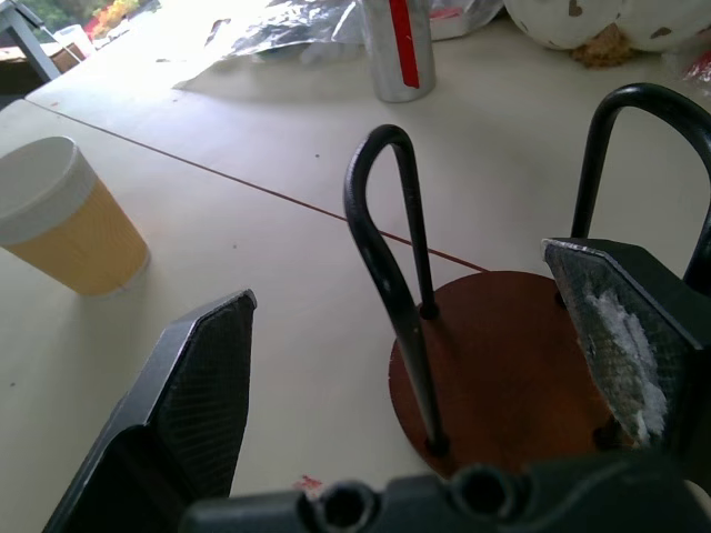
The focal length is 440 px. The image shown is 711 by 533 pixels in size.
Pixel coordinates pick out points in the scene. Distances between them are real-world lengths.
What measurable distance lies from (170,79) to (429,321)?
0.431 metres

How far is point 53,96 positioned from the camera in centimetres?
57.1

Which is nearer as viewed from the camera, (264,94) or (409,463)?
(409,463)

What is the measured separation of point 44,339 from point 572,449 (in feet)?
0.966

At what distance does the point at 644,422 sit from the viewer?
6.8cm

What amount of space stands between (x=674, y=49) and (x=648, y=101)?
24.8cm

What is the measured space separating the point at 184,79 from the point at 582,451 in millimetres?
489

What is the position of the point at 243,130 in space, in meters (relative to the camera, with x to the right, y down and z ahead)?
(-0.090, -0.115, 0.371)

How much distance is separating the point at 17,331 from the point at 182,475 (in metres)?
0.290

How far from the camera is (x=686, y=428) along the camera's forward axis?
6.1 centimetres

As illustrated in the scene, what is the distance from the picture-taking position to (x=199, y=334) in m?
0.076

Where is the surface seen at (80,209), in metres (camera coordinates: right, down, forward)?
(-0.160, -0.033, 0.258)

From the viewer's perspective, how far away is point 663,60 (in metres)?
0.289

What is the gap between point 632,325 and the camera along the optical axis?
0.069 meters

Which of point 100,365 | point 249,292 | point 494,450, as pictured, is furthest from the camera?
point 100,365

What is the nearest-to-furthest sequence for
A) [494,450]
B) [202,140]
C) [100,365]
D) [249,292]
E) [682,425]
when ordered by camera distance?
[682,425] < [249,292] < [494,450] < [100,365] < [202,140]

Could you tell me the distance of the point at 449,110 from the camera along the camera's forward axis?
0.312 meters

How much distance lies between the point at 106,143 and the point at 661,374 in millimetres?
486

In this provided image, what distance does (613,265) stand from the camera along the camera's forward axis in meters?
0.074

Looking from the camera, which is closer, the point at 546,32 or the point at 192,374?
the point at 192,374

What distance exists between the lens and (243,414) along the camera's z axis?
0.282 ft

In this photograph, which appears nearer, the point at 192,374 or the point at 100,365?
the point at 192,374

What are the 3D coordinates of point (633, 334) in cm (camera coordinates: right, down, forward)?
(4.5, 1.1, 6.9)
